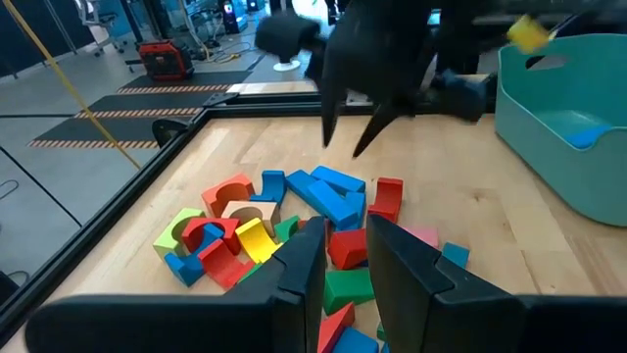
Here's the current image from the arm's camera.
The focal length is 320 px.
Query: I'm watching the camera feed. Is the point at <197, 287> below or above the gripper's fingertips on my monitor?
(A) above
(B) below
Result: B
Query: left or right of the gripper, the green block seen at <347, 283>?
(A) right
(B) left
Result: A
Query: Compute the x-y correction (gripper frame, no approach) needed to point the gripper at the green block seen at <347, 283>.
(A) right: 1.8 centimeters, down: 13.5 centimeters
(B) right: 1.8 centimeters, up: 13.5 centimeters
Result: A
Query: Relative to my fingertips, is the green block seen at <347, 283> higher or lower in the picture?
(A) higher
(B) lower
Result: B
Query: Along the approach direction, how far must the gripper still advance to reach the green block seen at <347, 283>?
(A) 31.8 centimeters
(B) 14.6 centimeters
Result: B
